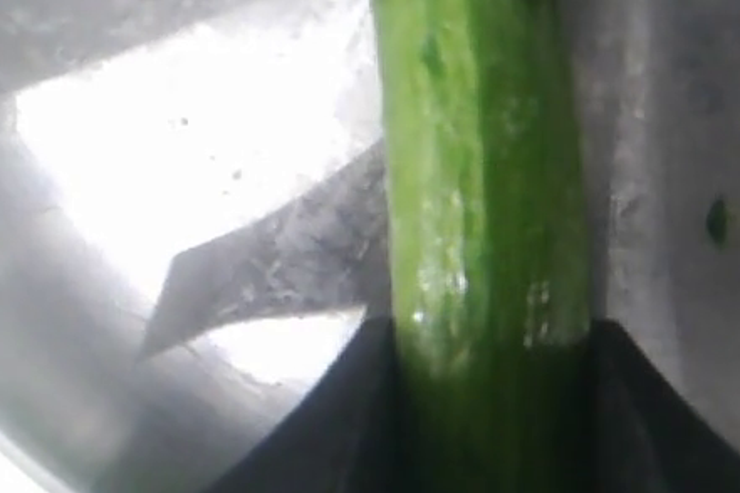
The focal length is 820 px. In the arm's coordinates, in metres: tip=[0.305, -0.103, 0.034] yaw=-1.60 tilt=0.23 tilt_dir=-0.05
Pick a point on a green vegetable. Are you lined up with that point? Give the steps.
Green vegetable: at (484, 213)
Going straight down, the gripper lands at: (491, 380)
Error right in the image ≈ -0.001 m
Error up in the image ≈ 0.028 m
Image right, in the arm's axes = (cos(yaw), sin(yaw)) = (cos(-1.60), sin(-1.60)) = (-0.029, -1.000)
Image up, in the arm's axes = (-sin(yaw), cos(yaw)) = (1.000, -0.029)
Move = error right × image right + error up × image up = -0.001 × (-0.029, -1.000) + 0.028 × (1.000, -0.029) = (0.028, 0.000) m
New position = tip + move = (0.305, -0.103) + (0.028, 0.000) = (0.333, -0.103) m
Length of the move = √(0.028² + 0.000²) = 0.028 m
Lined up (within 0.02 m)? 0.028 ≥ 0.02, so no
